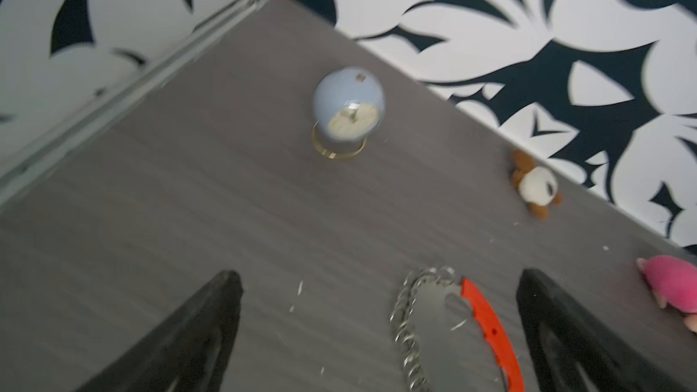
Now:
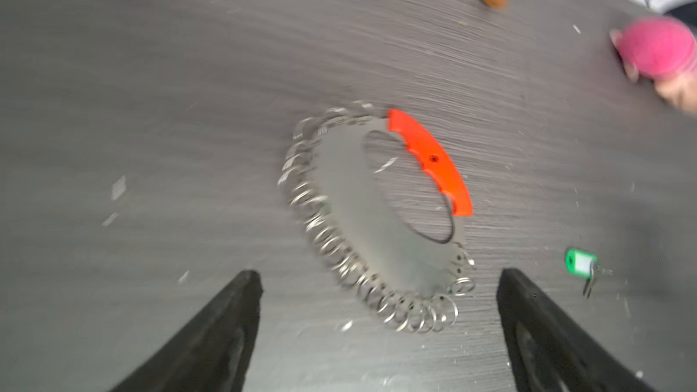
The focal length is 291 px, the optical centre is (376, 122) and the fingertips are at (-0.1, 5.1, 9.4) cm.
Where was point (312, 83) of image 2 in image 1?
[415, 246]
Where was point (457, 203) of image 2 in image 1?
[512, 380]
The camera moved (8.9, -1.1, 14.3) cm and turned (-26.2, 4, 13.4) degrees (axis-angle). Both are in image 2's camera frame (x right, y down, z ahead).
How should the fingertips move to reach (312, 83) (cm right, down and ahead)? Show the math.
Same point in image 1: (415, 246)
Lens distortion: small
With the camera's turn undone = (415, 246) rotated by (26.2, -4, -13.4) degrees = (403, 98)
Disparity in x = 403 − 312 = 91 px
Pixels from centre = 403 − 376 = 27 px
Depth = (focal length × move right − pixels from centre × move ahead) ÷ disparity = (291 × 8.9 − 27 × 14.3) ÷ 91 = (2589.9 − 386.1) ÷ 91 = 2203.8 ÷ 91 = 24.2 cm
Right of the camera ≈ -5.4 cm
Down from the camera ≈ -3.0 cm
Offset = (right, down, depth) − fingertips = (-5.4, -3.0, 24.2) − (-0.1, 5.1, 9.4) = (-5.3, -8.1, 14.8) cm
Would the fingertips close on that exact spot? no
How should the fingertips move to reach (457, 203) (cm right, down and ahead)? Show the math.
Same point in image 1: (512, 380)
Lens distortion: small
With the camera's turn undone = (512, 380) rotated by (26.2, -4, -13.4) degrees = (492, 174)
Disparity in x = 492 − 457 = 35 px
Pixels from centre = 492 − 376 = 116 px
Depth = (focal length × move right − pixels from centre × move ahead) ÷ disparity = (291 × 8.9 − 116 × 14.3) ÷ 35 = (2589.9 − 1658.8) ÷ 35 = 931.1 ÷ 35 = 26.6 cm
Right of the camera ≈ 7.4 cm
Down from the camera ≈ 6.9 cm
Offset = (right, down, depth) − fingertips = (7.4, 6.9, 26.6) − (-0.1, 5.1, 9.4) = (7.5, 1.8, 17.2) cm
Would the fingertips close on that exact spot? no
